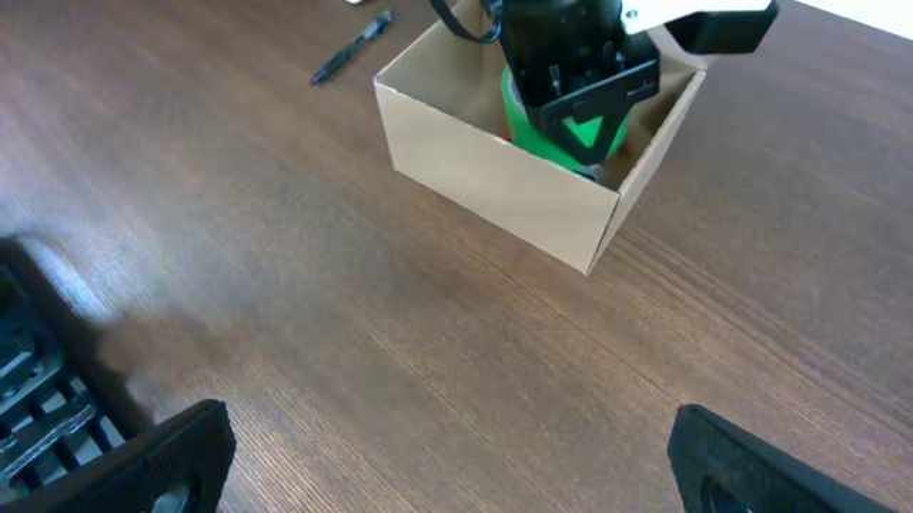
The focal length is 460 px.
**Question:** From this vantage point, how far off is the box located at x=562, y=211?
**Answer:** 305 millimeters

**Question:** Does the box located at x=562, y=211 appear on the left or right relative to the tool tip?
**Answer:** Right

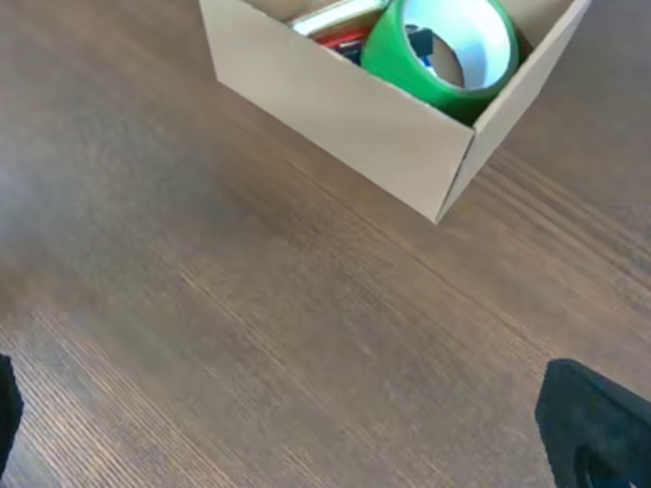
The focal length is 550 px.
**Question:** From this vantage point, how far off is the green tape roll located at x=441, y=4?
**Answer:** 367 millimeters

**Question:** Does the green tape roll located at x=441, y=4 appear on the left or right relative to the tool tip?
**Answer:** Right

